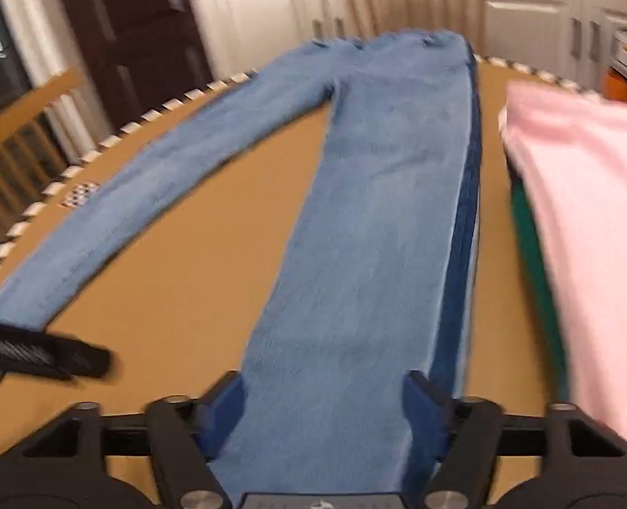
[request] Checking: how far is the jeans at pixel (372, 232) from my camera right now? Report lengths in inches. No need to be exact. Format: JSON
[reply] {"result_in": 13}
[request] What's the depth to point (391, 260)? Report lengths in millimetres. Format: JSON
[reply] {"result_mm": 294}
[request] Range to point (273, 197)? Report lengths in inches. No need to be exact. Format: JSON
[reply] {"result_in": 15}
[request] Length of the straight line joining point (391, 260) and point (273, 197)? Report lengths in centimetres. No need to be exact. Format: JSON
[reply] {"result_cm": 15}
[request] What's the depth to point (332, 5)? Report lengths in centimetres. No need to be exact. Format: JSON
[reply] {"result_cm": 115}
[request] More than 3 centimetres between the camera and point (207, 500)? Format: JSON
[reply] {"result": true}
